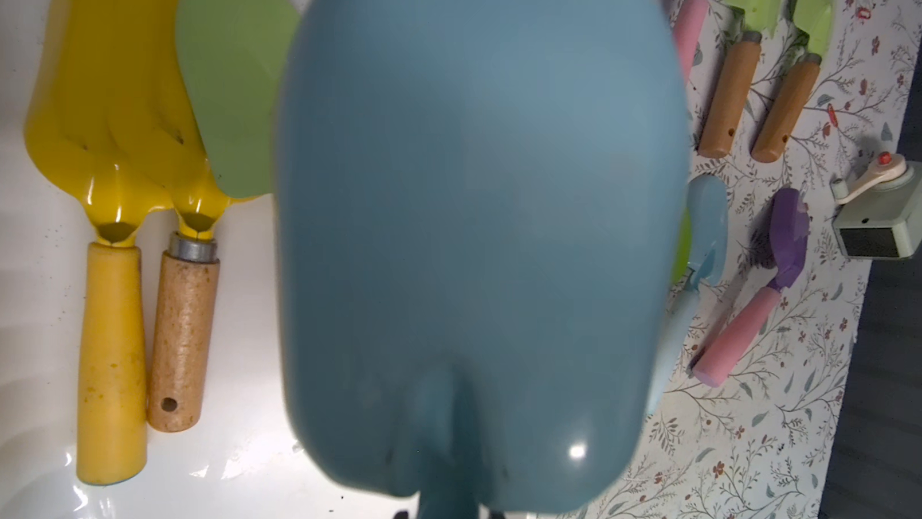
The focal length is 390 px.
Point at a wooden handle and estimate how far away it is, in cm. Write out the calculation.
Position in the image: (184, 326)
Opposite edges: (171, 431), (190, 262)
Span in pixels = sqrt((190 - 171)^2 + (431 - 262)^2) = 170 px
Real span: about 7.5 cm
Distance from the camera = focal length * real span / span in pixels = 390 * 7.5 / 170 = 17.2 cm
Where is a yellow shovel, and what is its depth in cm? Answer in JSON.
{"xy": [110, 326], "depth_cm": 15.5}
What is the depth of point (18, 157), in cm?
15.6
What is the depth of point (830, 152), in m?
0.408
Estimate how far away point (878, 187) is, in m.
0.410
